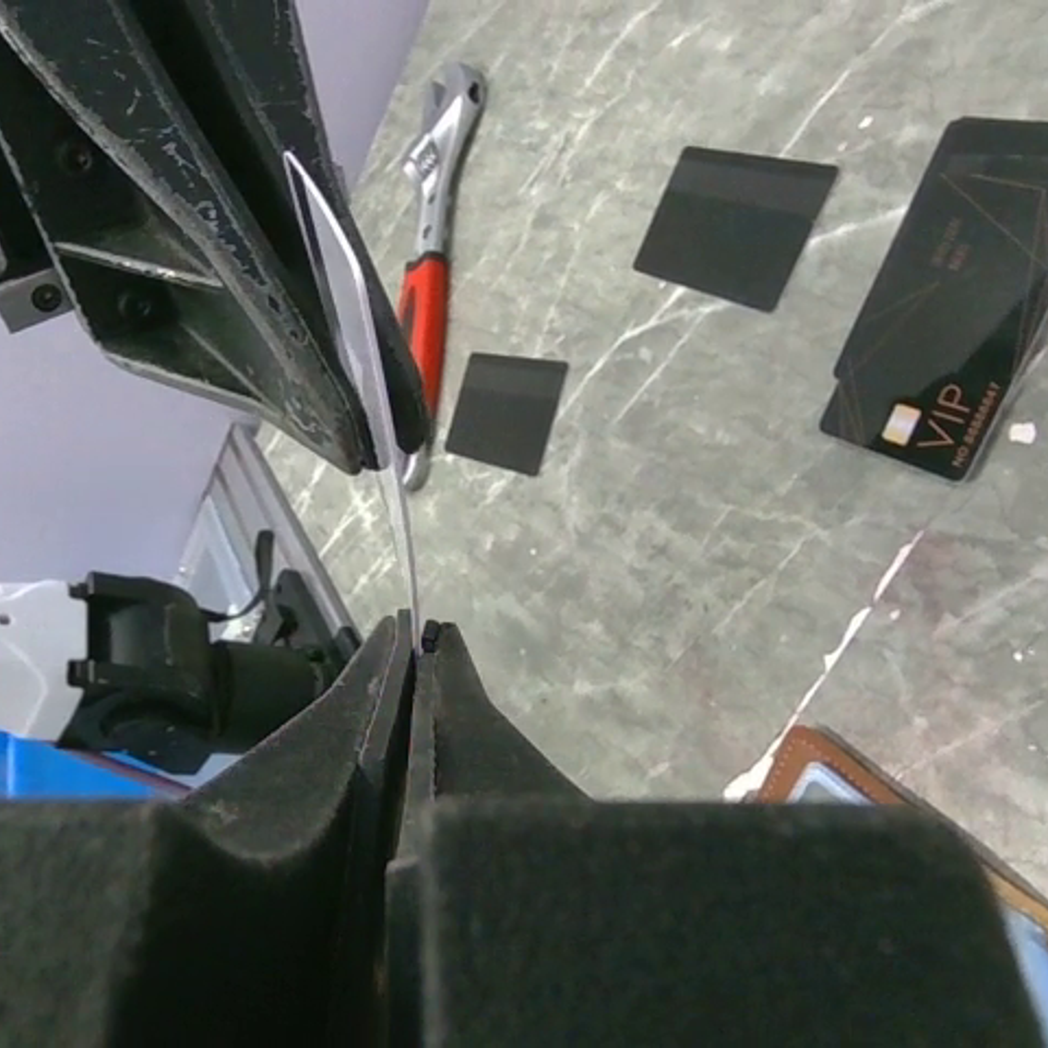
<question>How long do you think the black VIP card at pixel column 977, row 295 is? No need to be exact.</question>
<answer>8 centimetres</answer>
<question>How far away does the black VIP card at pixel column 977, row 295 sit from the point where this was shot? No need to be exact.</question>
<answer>27 centimetres</answer>
